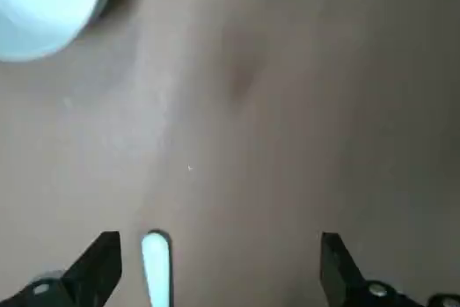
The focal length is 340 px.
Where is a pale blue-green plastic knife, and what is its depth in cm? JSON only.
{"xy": [156, 250], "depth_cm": 27.7}
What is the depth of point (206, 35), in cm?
23.0
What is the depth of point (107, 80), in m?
0.24
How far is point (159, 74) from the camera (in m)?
0.24
